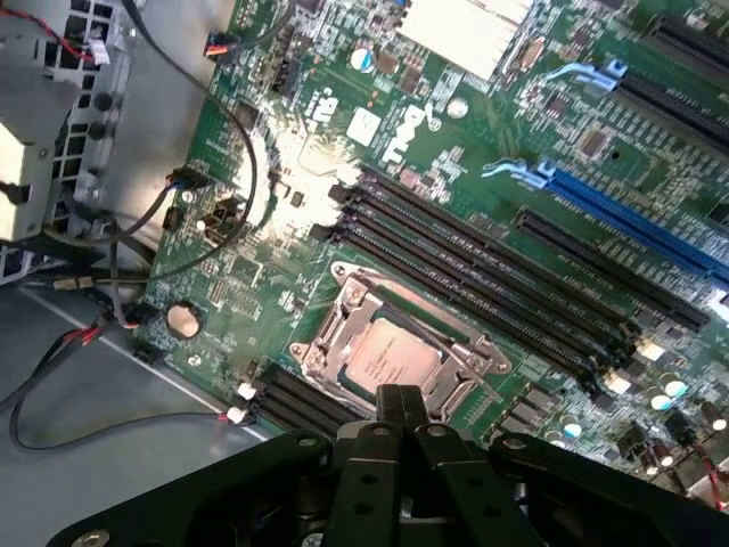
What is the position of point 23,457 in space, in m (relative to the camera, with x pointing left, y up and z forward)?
(0.155, -0.082, 0.202)

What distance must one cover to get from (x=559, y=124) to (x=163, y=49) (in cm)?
19.5

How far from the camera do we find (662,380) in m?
0.20

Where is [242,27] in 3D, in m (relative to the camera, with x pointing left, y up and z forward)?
(0.055, 0.112, 0.199)

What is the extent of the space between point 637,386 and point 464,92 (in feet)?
0.52

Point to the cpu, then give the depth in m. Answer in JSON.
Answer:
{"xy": [388, 354], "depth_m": 0.230}

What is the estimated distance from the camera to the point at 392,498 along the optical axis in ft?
0.26

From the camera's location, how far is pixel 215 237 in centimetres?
22.3

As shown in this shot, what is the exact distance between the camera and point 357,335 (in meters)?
0.23

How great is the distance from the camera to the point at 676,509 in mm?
78

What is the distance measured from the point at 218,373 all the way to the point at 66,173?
141mm

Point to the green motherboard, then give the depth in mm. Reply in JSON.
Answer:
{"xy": [286, 172], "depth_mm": 217}

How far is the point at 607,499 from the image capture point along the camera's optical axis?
0.08 m

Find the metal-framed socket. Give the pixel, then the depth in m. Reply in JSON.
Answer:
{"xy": [327, 335], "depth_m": 0.236}

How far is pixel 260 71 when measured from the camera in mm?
203

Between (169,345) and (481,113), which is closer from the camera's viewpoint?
(481,113)

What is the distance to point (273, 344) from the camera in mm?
255

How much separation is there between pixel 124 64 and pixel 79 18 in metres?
0.03

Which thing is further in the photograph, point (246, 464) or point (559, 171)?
point (559, 171)
